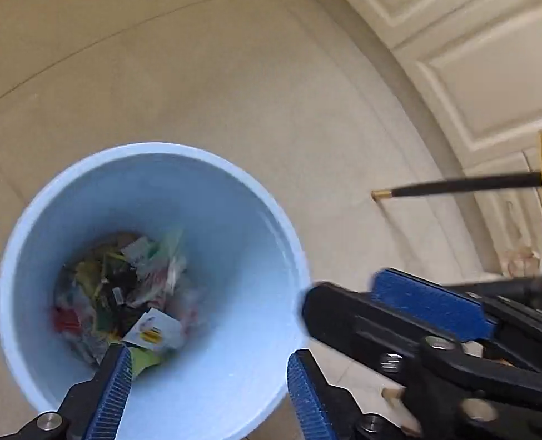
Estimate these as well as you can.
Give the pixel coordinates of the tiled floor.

(152, 73)

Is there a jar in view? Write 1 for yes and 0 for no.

0

